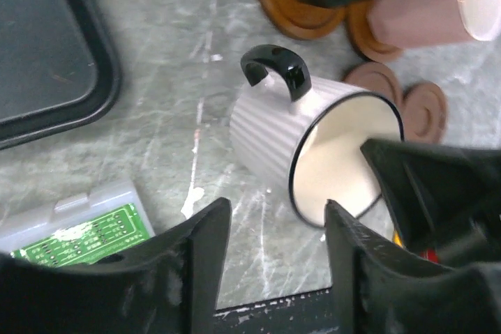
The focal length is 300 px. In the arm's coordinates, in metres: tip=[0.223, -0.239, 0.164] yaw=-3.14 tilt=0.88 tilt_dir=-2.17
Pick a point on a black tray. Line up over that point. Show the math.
Black tray: pixel (56, 65)
Where the gripper would land: (188, 159)
Offset right in the picture ≈ -0.088 m
Offset up in the picture ≈ 0.074 m
Picture right, in the arm's axes = (cos(yaw), sin(yaw)) = (cos(-3.14), sin(-3.14)) = (-1.000, -0.002)
Picture up, in the arm's axes = (-sin(yaw), cos(yaw)) = (0.002, -1.000)
Move = offset right × picture right + offset up × picture up = -0.088 × (-1.000, -0.002) + 0.074 × (0.002, -1.000) = (0.088, -0.074) m
New position = tip + move = (0.223, -0.239) + (0.088, -0.074) = (0.311, -0.313) m
Distance to move = √(0.088² + (-0.074)²) = 0.115 m
Lined up before the move (within 0.02 m)? 0.115 ≥ 0.02, so no
